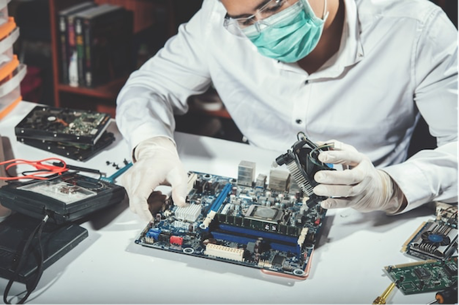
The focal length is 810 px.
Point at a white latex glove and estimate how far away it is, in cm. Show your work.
Position in the image: (356, 182)
Endpoints: (319, 159), (401, 206)
Span in pixels = √((401 − 319)² + (206 − 159)²) = 95 px
Physical span ≈ 14.7 cm
Depth = focal length × physical span ÷ span in pixels = 810 × 14.7 ÷ 95 = 125.3 cm
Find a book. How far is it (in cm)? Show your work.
Position in the image: (103, 44)
Endpoints: (96, 85), (110, 4)
Span in pixels = √((110 − 96)² + (85 − 4)²) = 82 px
Physical span ≈ 22.5 cm
Depth = focal length × physical span ÷ span in pixels = 810 × 22.5 ÷ 82 = 222.3 cm
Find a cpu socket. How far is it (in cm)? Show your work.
Position in the image: (263, 213)
Endpoints: (246, 212), (281, 216)
Span in pixels = √((281 − 246)² + (216 − 212)²) = 35 px
Physical span ≈ 5.3 cm
Depth = focal length × physical span ÷ span in pixels = 810 × 5.3 ÷ 35 = 122.7 cm
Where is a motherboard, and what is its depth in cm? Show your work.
Position in the image: (241, 222)
Endpoints: (153, 217), (321, 226)
Span in pixels = √((321 − 153)² + (226 − 217)²) = 168 px
Physical span ≈ 25.6 cm
Depth = focal length × physical span ÷ span in pixels = 810 × 25.6 ÷ 168 = 123.4 cm
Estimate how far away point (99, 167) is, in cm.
145.4
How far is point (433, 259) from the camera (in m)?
1.221
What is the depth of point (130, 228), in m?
1.285
